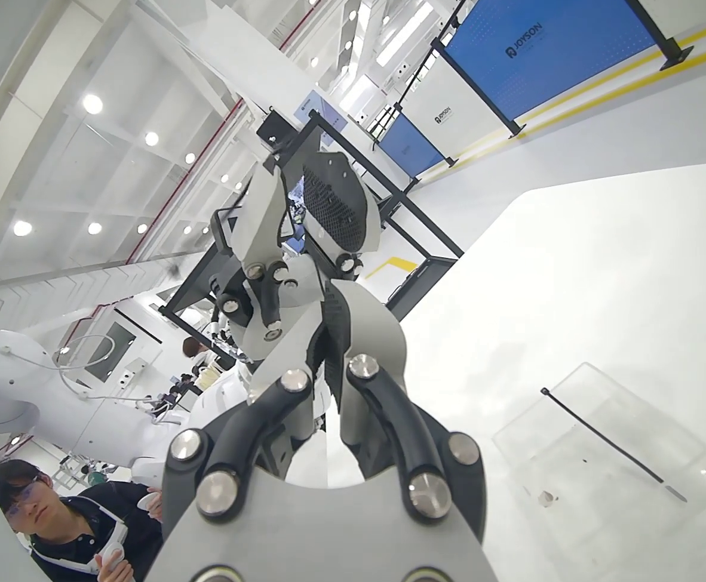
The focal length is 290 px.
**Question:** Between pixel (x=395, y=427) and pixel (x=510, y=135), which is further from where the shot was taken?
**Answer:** Pixel (x=510, y=135).

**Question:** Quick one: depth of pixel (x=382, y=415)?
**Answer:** About 0.08 meters.

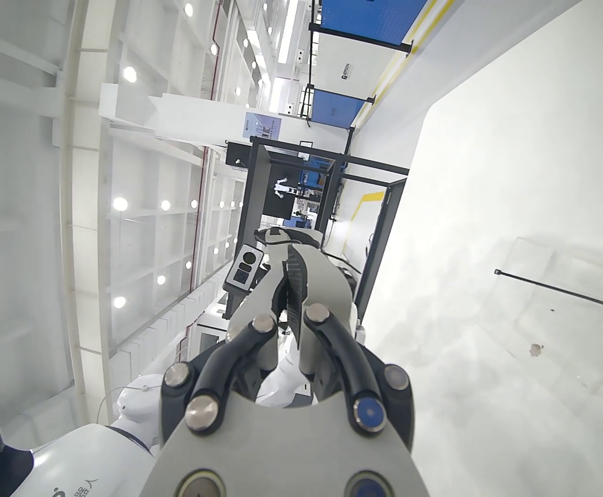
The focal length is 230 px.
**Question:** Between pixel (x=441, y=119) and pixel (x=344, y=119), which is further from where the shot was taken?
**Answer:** Pixel (x=344, y=119).

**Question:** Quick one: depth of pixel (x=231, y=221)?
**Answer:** About 5.94 meters.

